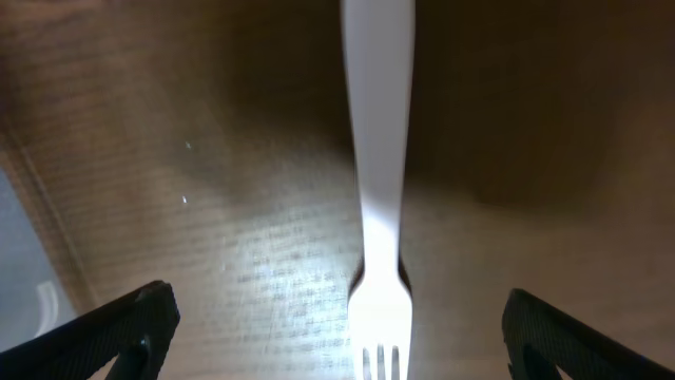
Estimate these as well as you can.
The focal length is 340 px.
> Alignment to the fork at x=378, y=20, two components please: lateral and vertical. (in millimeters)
14 millimeters to the right, then 75 millimeters up.
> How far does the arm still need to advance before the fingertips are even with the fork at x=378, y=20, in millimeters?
Roughly 52 millimeters.
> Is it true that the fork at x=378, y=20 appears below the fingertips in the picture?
No.
